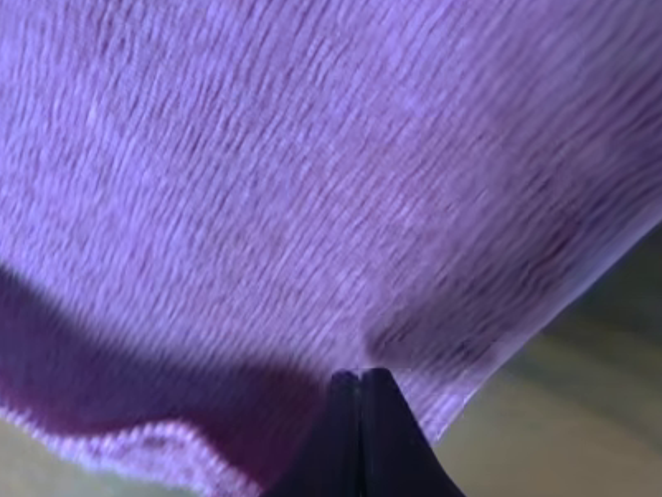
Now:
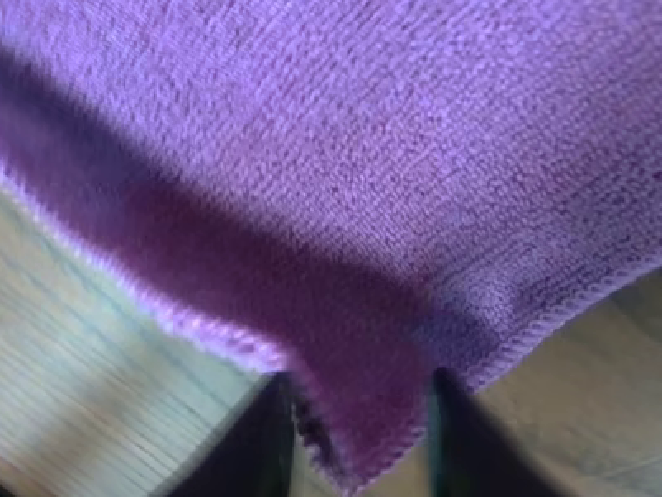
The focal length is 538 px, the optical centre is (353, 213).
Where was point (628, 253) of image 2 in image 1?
[507, 325]
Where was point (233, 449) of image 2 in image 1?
on the gripper
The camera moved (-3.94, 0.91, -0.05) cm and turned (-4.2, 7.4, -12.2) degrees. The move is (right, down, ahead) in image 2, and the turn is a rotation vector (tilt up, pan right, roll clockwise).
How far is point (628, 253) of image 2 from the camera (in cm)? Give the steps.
Same point in image 1: (507, 325)
Lens distortion: small
Without the rotation = (507, 325) rotated by (4.2, -7.4, 12.2) degrees = (411, 304)
Parallax in x = 411 − 628 = -217 px
Pixels from centre = 411 − 353 = 58 px
Depth = (focal length × move right − pixels from centre × move ahead) ÷ parallax = (538 × (-3.94) − 58 × (-0.05)) ÷ (-217) = (-2119.72 − (-2.9)) ÷ (-217) = -2116.82 ÷ (-217) = 9.8 cm
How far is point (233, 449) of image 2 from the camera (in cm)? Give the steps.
Same point in image 1: it moves with the camera, so can't triangulate
Estimated depth ≈ 6.5 cm
